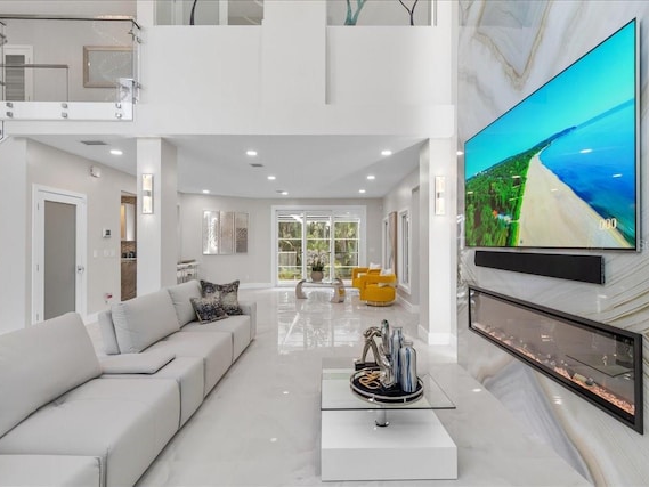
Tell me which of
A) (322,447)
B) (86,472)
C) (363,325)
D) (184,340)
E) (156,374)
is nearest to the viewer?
(86,472)

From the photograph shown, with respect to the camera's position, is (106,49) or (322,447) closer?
(322,447)

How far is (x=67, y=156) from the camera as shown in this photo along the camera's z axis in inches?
207

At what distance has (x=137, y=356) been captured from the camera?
267cm

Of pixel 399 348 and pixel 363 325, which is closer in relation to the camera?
pixel 399 348

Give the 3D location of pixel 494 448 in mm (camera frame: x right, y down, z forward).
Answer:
(1087, 1313, 2234)

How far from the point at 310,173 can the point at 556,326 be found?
16.5 ft

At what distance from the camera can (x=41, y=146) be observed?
190 inches

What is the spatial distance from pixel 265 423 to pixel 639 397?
2.18 meters

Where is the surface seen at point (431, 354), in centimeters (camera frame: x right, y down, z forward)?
(127, 131, 415)

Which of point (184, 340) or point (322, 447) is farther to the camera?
point (184, 340)

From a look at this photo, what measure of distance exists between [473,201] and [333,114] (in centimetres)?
199

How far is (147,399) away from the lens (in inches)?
80.1

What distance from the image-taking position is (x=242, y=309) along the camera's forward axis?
14.9 feet

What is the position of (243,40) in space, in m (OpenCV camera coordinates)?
(-1.00, -2.52, 4.40)

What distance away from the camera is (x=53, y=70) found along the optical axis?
15.9 ft

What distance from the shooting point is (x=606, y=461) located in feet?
5.92

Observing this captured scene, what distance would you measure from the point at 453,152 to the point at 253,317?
3.29 metres

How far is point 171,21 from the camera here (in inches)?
179

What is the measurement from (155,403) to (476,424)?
2162 mm

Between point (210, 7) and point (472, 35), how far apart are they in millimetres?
3312

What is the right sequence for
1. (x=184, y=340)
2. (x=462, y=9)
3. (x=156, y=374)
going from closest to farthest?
(x=156, y=374)
(x=184, y=340)
(x=462, y=9)

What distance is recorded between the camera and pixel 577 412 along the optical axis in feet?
6.57
